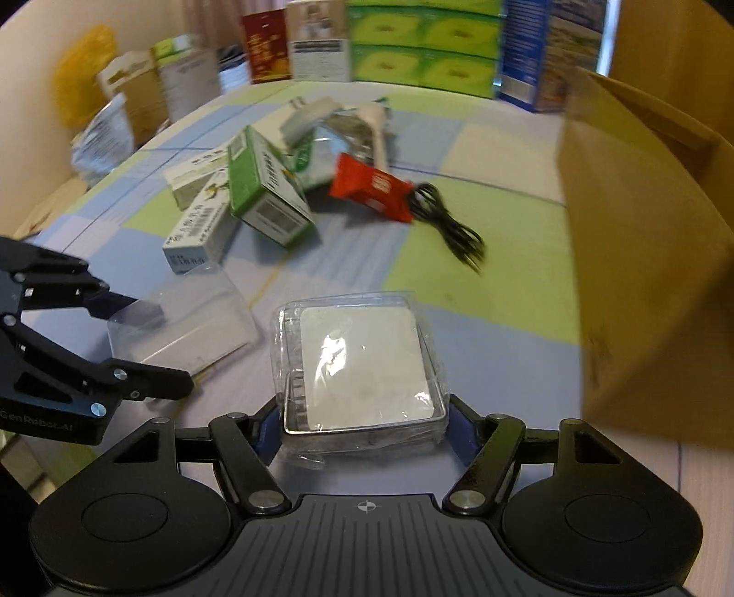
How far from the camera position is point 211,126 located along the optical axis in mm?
453

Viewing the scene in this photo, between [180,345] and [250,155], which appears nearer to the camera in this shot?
[180,345]

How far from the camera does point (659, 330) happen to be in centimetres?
9.9

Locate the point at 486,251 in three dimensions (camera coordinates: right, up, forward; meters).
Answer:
(0.093, 0.051, 0.248)

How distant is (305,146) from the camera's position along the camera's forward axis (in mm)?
290

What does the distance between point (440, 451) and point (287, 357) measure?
0.289ft

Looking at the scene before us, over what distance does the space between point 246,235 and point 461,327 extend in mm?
184

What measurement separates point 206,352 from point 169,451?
0.460 feet

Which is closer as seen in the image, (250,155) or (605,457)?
(605,457)

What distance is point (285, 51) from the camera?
52.4 centimetres

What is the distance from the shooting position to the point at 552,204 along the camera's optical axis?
28.9 cm

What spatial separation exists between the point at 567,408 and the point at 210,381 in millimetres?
206

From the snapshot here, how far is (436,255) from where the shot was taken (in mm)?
245

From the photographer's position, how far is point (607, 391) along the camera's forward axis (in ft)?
0.45

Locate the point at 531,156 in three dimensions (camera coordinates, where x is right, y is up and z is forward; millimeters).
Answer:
(202, 195, 350)

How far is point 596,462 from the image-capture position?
6.7 cm

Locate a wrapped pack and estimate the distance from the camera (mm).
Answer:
[363,368], 131 mm

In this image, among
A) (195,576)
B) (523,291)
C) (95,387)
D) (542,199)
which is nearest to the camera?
(195,576)
